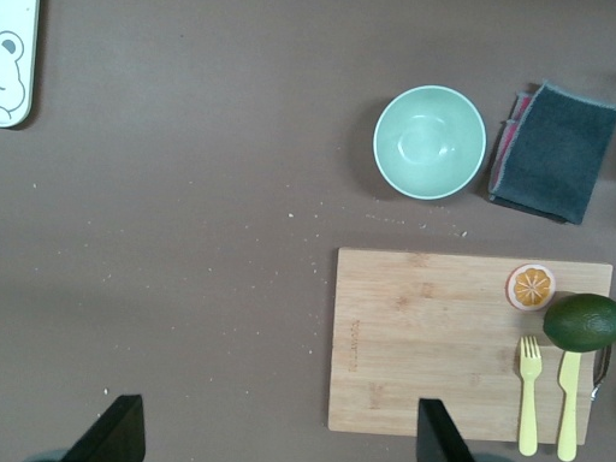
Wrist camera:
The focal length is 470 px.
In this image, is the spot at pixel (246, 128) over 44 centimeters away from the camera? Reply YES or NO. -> YES.
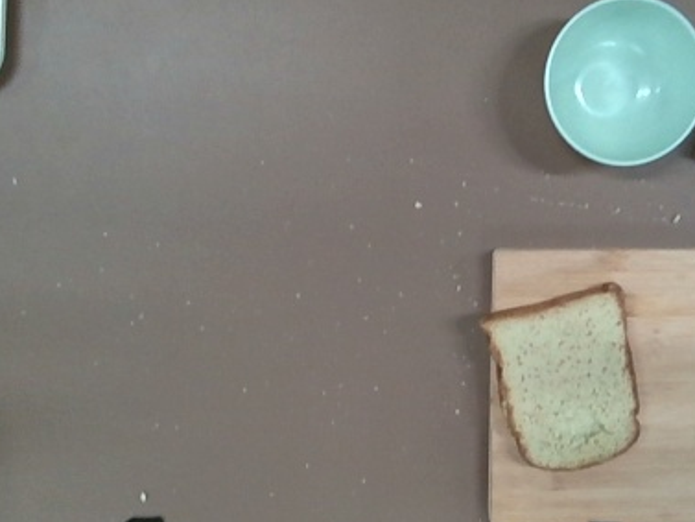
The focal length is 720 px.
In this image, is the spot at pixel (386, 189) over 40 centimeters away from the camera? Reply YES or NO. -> YES.
